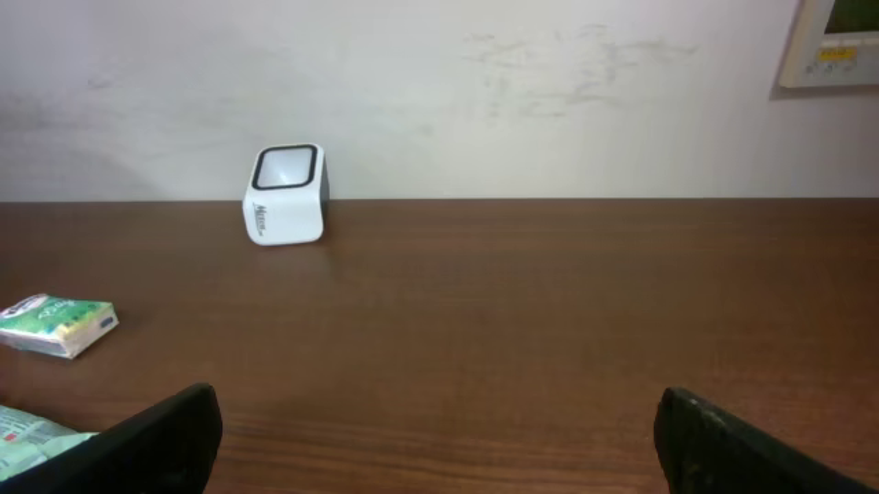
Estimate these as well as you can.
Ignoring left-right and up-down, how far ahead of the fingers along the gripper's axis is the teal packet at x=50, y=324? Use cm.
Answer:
23.2 centimetres.
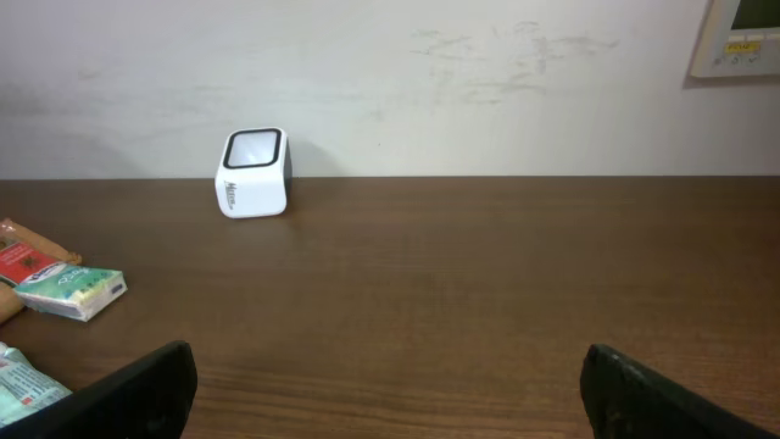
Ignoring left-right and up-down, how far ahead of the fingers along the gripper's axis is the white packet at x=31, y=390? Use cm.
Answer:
12.3 centimetres.
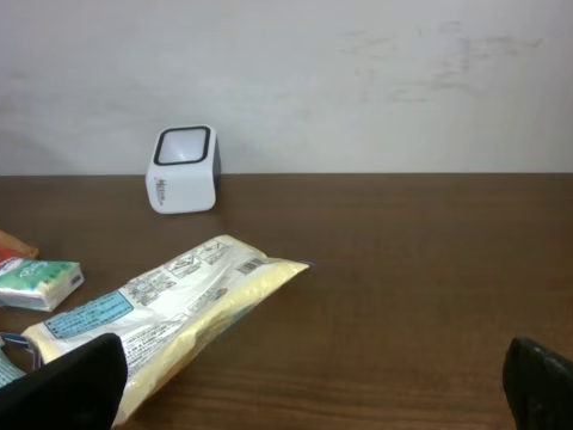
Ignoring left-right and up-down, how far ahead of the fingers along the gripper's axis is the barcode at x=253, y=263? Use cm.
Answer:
23.8 centimetres.
